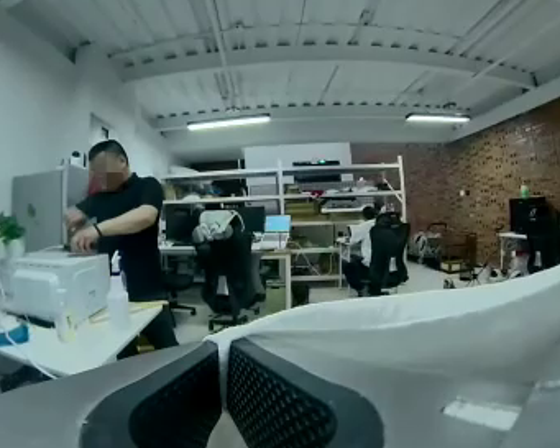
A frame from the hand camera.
Depth reading at pixel x=220, y=299? [meters] Round it.
1.9
Please identify which of pixel x=174, y=125 and pixel x=109, y=46 is nearest the camera.
pixel x=109, y=46
Distance from camera to pixel x=110, y=86: does it exceed 4 metres?
nope
